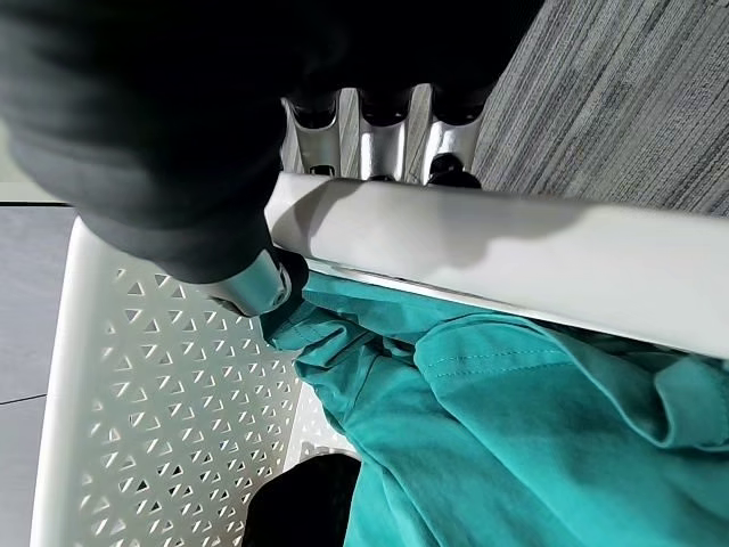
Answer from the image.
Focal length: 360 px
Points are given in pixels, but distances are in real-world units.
spatial distance the point at (550, 317) to the point at (562, 68):
28 in.
more remote of the point at (562, 68) and the point at (95, 243):
The point at (562, 68).
the point at (550, 317) depth estimate:
3 in.
closer one (the point at (351, 280), the point at (16, 217)):
The point at (351, 280).
range to the point at (204, 393):
7 in.
the point at (336, 376) camera distance:
8 in.
